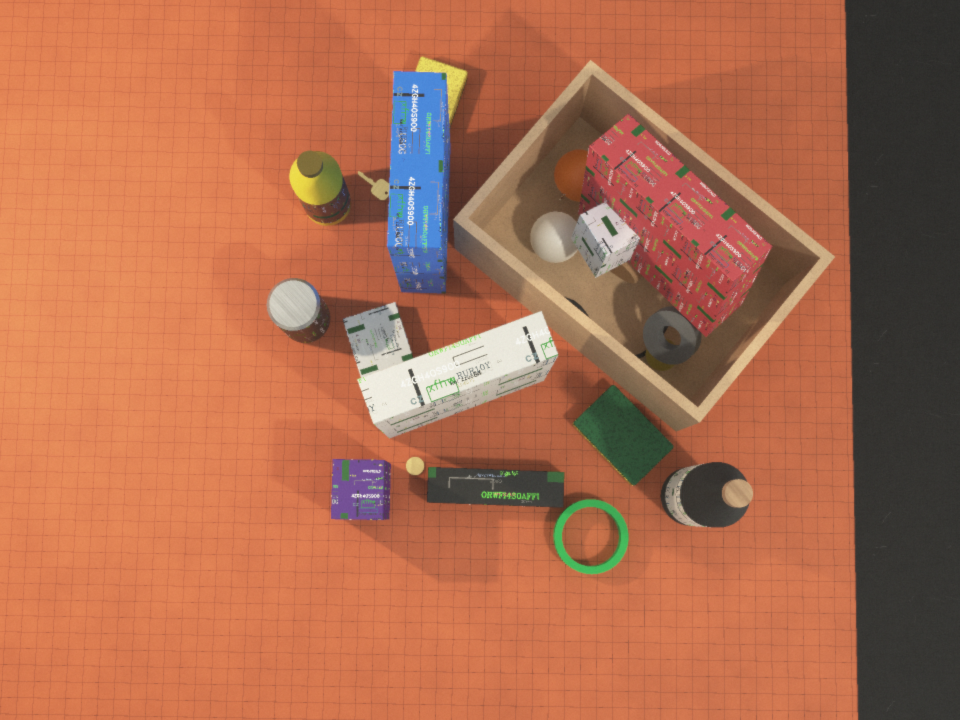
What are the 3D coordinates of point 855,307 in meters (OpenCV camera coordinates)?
(0.709, -0.099, 2.364)

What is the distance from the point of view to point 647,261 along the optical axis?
5.005 feet

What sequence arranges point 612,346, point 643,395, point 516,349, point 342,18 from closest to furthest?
point 516,349
point 612,346
point 643,395
point 342,18

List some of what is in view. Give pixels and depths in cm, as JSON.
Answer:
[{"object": "box", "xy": [495, 487], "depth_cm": 159.5}]

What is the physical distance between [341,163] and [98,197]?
328mm

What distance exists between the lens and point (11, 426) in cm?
163.8

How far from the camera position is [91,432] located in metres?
1.638

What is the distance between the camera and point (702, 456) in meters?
1.641

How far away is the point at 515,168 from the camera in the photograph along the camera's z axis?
1.540 metres

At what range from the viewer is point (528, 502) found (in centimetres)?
159.3

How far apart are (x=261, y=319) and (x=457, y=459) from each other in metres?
0.319

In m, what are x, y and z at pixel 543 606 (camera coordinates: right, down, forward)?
(0.082, 0.318, 1.616)

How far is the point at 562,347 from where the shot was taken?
5.436 ft

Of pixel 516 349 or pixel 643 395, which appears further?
pixel 643 395

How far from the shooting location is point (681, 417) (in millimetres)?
1532

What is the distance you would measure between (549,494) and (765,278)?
411mm

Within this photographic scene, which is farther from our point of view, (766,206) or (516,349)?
(766,206)

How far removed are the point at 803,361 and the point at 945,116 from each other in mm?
1004
